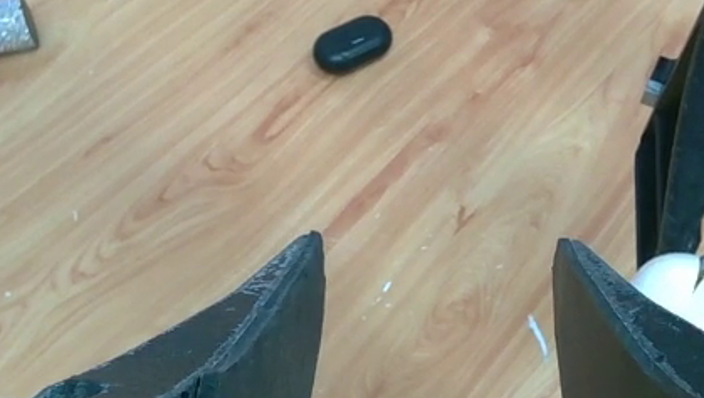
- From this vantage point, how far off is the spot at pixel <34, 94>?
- Depth: 57.5 cm.
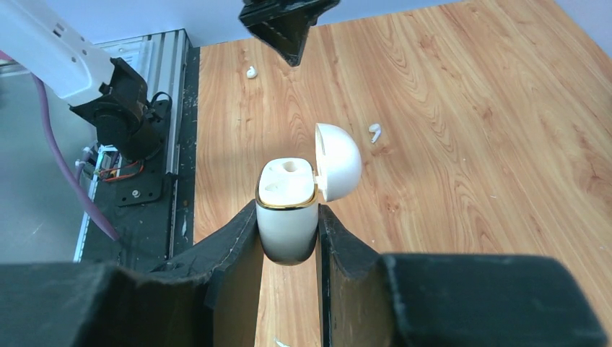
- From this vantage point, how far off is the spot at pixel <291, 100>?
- Depth: 53.1 cm.
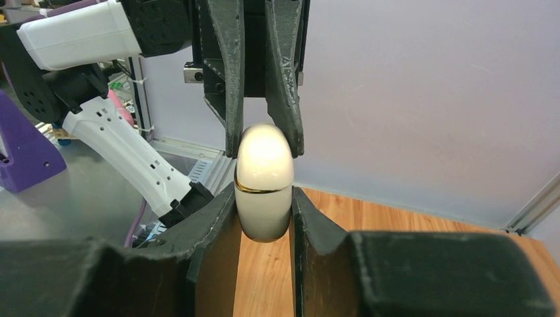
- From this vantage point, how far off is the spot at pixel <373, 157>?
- Depth: 70.4 cm.
